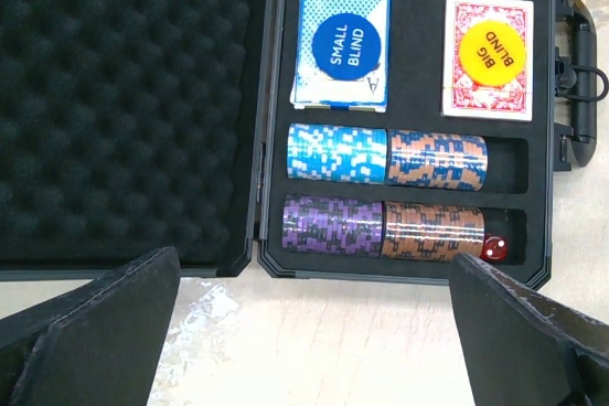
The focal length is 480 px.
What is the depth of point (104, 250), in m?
0.275
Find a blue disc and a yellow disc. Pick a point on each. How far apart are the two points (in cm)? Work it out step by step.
Blue disc: at (345, 43), depth ~ 33.6 cm
Yellow disc: at (491, 54), depth ~ 34.1 cm
Offset in the image plane ~ 10.5 cm
Depth offset = 34.1 - 33.6 = 0.5 cm
Total distance = sqrt(offset in the image plane**2 + depth offset**2) = sqrt(10.5**2 + 0.5**2) = 10.5 cm
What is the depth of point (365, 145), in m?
0.325
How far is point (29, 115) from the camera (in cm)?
24.8
